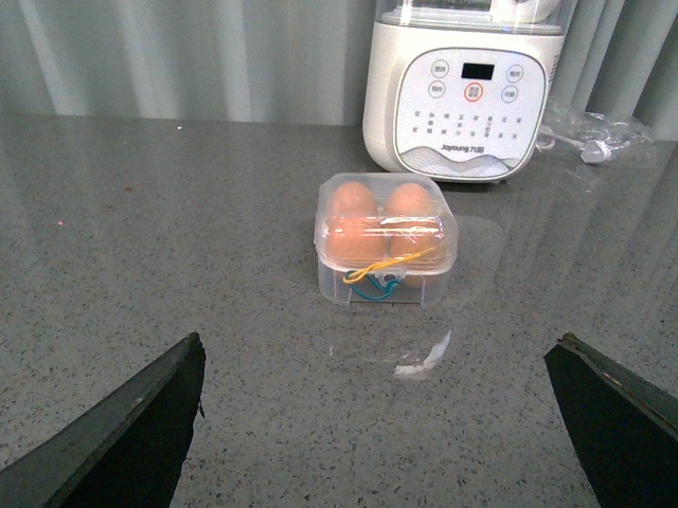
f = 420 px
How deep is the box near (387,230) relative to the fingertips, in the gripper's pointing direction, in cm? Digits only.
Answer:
18.3
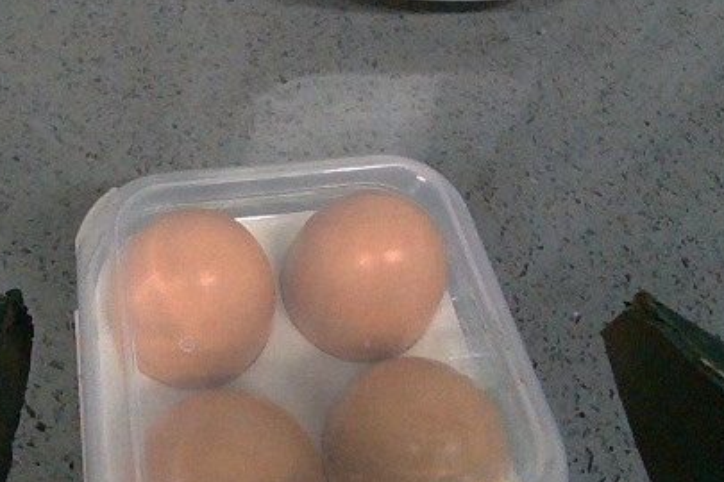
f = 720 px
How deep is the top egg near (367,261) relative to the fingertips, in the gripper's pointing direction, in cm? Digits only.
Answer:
5.9
